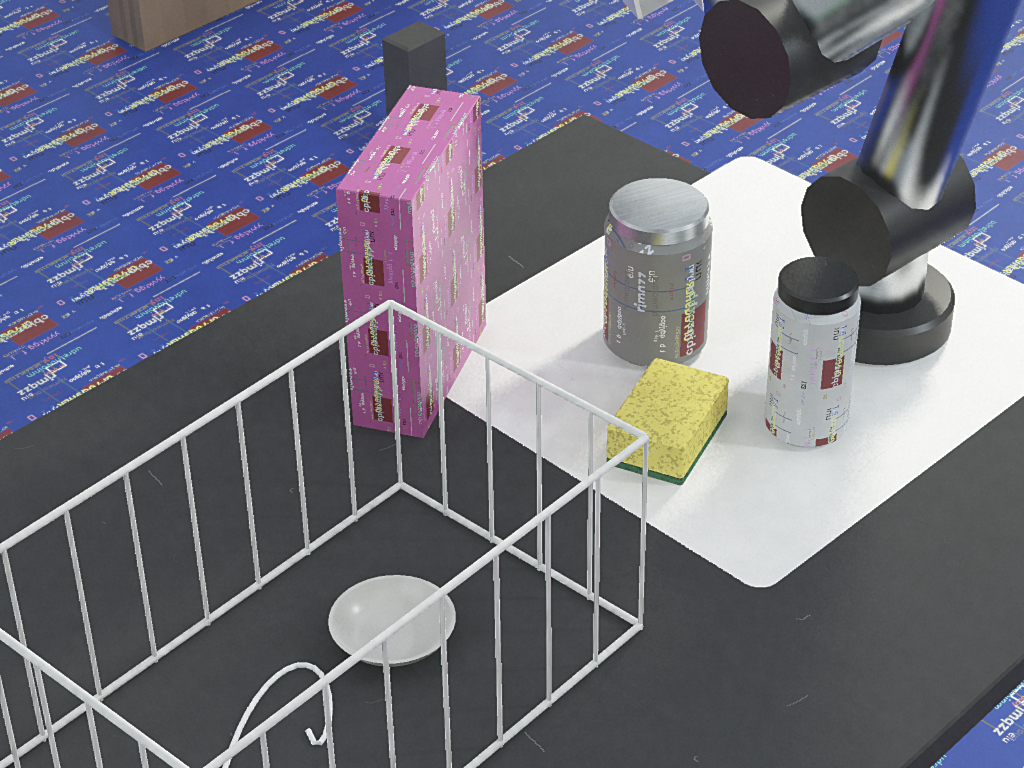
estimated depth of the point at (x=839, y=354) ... 1.61 meters
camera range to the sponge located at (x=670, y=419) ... 1.64 meters
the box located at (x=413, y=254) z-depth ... 1.58 meters
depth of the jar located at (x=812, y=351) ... 1.60 meters
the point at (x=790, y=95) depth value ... 1.60 meters
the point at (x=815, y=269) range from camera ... 1.61 meters
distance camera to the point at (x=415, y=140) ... 1.62 meters
